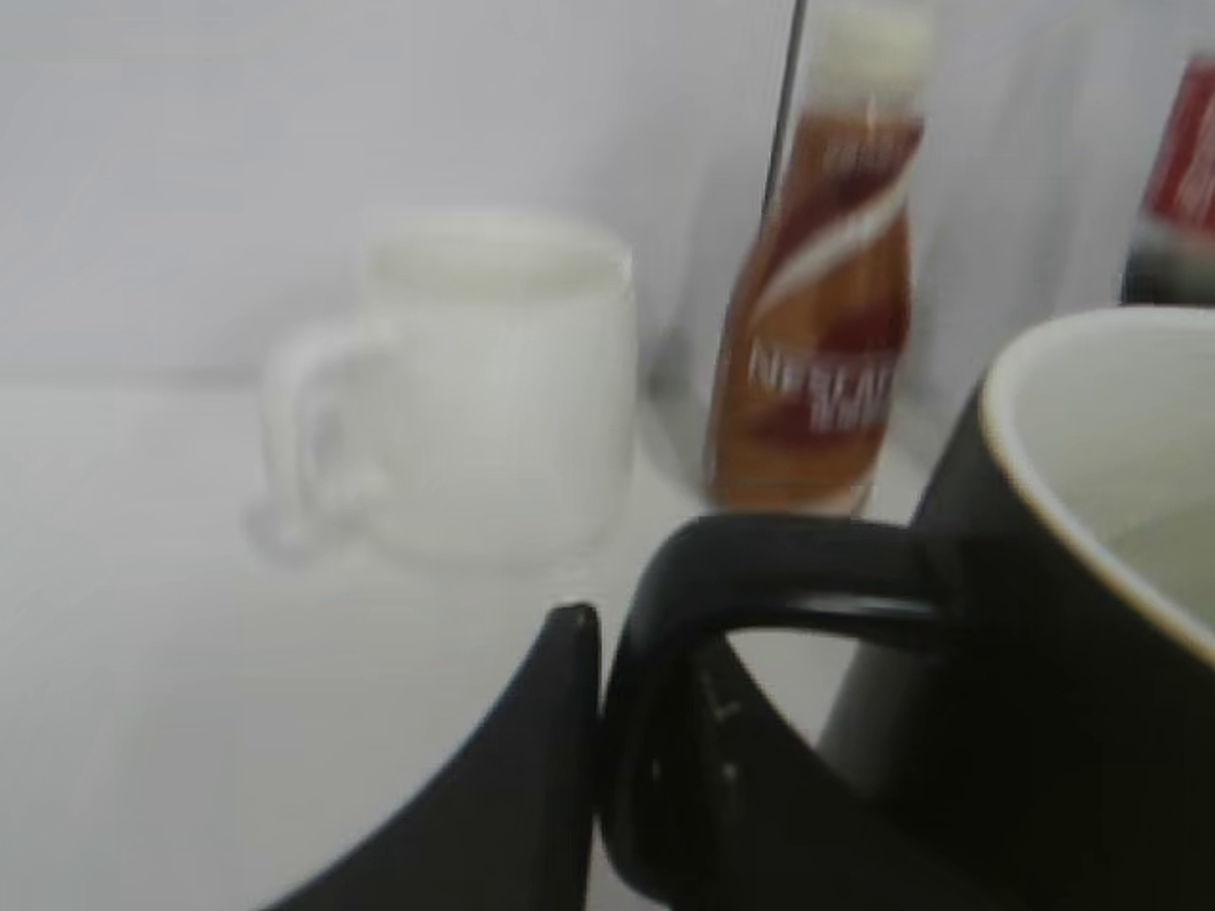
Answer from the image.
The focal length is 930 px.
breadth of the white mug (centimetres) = 10.5
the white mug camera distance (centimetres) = 24.1
